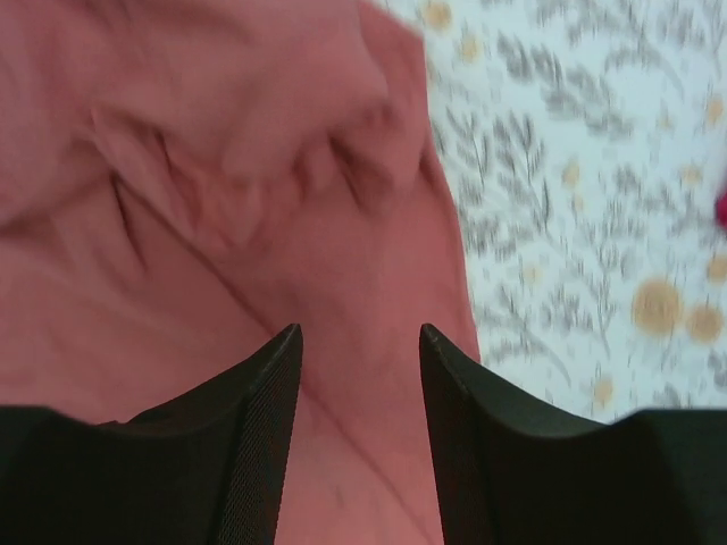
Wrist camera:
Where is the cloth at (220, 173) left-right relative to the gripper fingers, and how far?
6.9 centimeters left
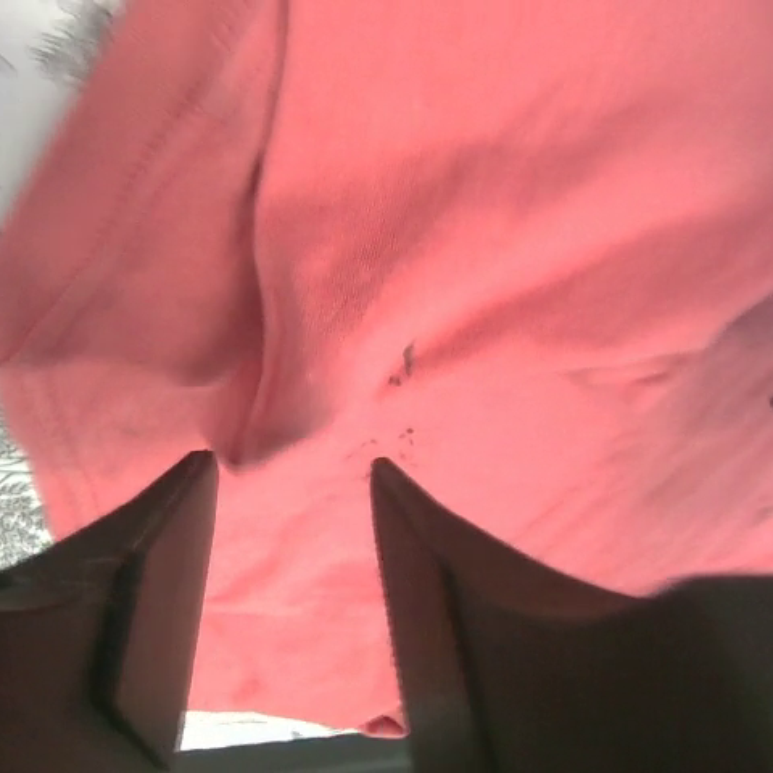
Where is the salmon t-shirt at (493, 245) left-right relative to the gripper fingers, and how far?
5.3 centimeters right
